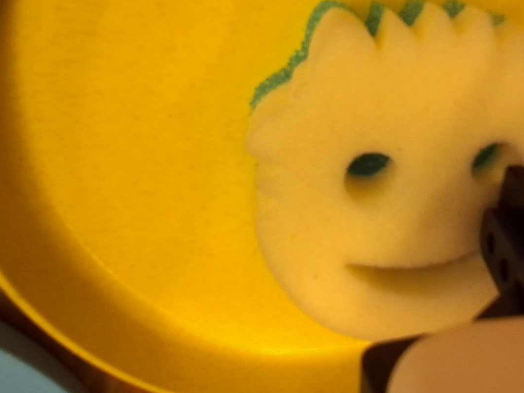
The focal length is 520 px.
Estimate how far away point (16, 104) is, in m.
0.144
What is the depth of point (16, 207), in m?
0.154
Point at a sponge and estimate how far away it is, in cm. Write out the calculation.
Location: (417, 99)
Edges: (300, 307), (491, 15)
Span in the image = √((491 - 300)² + (307 - 15)²) = 349 px
Physical span ≈ 9.8 cm
Depth = focal length · physical span / span in the image = 520 · 9.8 / 349 = 14.6 cm
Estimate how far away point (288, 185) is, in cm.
14.2
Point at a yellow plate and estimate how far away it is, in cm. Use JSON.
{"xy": [97, 55], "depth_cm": 14.4}
